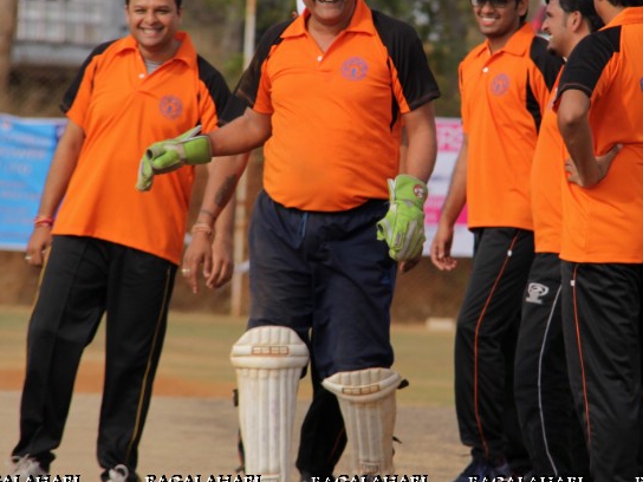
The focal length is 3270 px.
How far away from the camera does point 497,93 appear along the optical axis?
16.7m

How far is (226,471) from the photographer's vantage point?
17838mm

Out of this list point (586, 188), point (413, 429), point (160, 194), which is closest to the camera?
point (586, 188)

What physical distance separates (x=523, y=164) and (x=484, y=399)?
1.22 metres

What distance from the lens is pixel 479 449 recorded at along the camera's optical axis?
16.9 metres

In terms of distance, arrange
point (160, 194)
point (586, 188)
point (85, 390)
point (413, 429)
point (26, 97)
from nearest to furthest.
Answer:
point (586, 188) → point (160, 194) → point (413, 429) → point (85, 390) → point (26, 97)

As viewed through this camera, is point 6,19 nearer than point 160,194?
No

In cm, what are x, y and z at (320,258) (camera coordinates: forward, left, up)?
(1413, 0, -7)

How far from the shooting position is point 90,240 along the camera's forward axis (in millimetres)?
15671

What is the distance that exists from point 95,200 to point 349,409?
6.97 feet

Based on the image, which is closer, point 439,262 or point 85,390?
point 439,262

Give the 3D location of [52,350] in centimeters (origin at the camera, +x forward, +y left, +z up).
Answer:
(1556, 128, -52)

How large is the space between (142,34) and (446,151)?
838 inches

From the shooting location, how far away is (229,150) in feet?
48.2

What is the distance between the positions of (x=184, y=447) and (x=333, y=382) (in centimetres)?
571

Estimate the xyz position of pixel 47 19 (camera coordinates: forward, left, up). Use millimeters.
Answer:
(49614, 4142, 3355)

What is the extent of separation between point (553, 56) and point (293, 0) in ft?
104

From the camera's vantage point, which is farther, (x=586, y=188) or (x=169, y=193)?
(x=169, y=193)

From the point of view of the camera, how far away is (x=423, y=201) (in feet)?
45.1

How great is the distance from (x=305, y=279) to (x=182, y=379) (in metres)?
13.8

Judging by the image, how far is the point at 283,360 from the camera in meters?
13.9

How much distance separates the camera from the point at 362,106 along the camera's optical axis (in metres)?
14.2

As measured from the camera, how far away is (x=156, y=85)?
1589 cm
